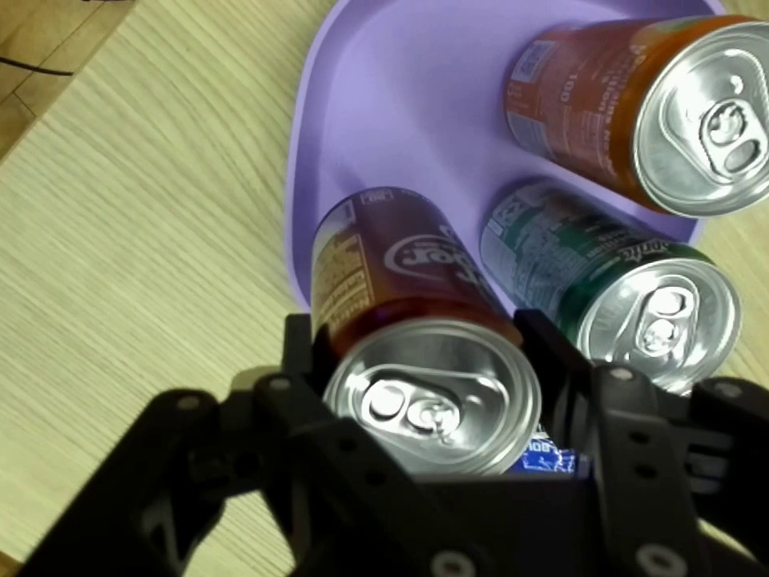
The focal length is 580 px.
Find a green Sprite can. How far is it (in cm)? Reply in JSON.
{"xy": [549, 241], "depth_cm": 22.0}
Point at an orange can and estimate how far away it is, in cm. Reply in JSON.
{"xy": [577, 103], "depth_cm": 19.3}
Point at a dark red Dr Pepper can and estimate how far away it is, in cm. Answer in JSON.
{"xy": [406, 264], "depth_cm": 15.8}
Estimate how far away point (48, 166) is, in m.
0.271
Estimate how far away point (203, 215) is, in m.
0.283
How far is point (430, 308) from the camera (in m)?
0.138
